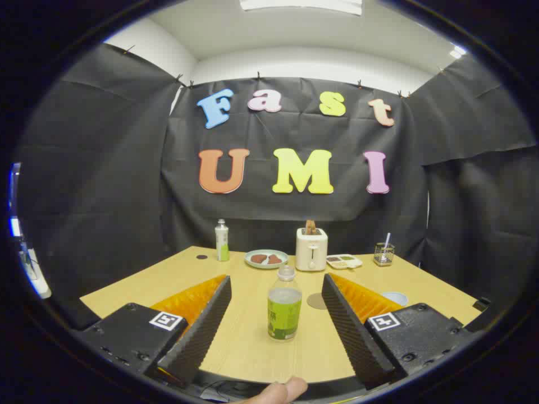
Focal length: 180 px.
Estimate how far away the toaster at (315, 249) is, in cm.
72.6
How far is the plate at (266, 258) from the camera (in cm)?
82.6
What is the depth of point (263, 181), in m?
1.014
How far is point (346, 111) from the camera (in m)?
1.042
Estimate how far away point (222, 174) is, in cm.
101.3
